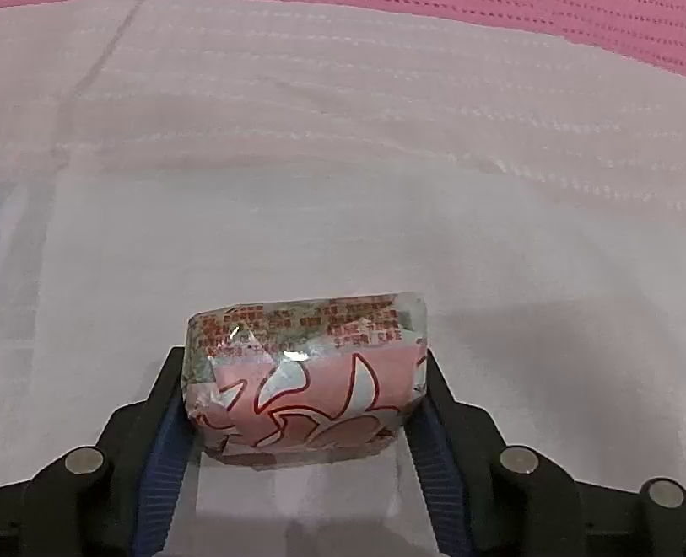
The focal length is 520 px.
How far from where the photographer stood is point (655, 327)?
0.502ft

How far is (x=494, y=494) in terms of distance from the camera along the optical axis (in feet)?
0.23

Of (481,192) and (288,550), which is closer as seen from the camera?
(288,550)

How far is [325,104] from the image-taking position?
179 mm

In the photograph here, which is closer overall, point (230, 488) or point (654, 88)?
point (230, 488)

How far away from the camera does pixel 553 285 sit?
15.3 cm

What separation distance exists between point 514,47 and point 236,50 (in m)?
0.13

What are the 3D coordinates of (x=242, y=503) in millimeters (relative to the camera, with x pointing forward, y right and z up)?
(113, -23, -54)

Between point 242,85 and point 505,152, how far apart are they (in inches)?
3.97

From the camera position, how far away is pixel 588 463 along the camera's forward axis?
0.13 meters

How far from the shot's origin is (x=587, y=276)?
15.7 cm

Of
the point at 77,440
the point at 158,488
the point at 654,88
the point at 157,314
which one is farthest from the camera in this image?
the point at 654,88

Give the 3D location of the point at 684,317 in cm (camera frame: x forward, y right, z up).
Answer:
(16.1, 12.6, -1.8)

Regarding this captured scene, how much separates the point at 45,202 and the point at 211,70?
0.08 metres

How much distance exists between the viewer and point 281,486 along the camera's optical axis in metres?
0.12

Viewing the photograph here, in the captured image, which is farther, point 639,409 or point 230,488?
point 639,409

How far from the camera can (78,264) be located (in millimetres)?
133

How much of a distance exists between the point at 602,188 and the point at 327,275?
0.380ft

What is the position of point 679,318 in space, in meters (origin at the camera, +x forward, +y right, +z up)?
(0.160, 0.123, -0.018)

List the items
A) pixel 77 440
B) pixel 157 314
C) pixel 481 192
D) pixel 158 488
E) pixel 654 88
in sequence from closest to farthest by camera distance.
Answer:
pixel 158 488 → pixel 77 440 → pixel 157 314 → pixel 481 192 → pixel 654 88

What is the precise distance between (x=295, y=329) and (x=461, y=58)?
0.17 m

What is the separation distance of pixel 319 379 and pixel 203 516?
54mm

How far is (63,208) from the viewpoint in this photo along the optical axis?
142 millimetres
